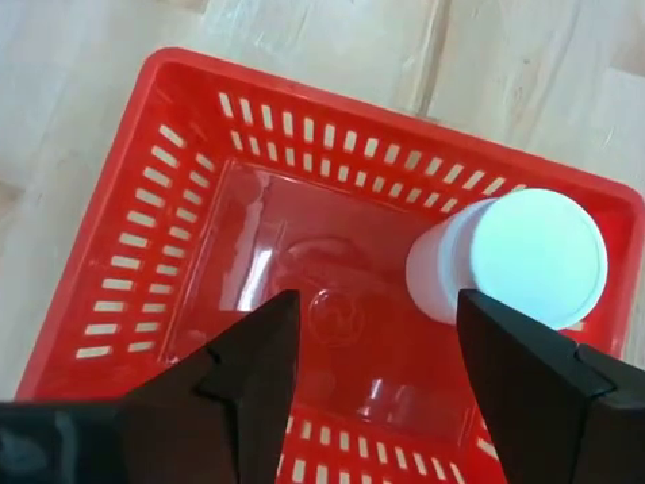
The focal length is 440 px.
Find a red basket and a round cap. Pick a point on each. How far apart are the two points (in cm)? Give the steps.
Red basket: pixel (276, 185), depth ≈ 17.6 cm
Round cap: pixel (537, 246), depth ≈ 10.7 cm
Difference across the image ≈ 7.8 cm
Depth difference = 17.6 - 10.7 = 6.9 cm
Total distance = √(difference across the image² + depth difference²) = √(7.8² + 6.9²) = 10.4 cm
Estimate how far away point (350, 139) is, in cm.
14.1
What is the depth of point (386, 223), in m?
0.176
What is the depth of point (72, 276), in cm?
11.5
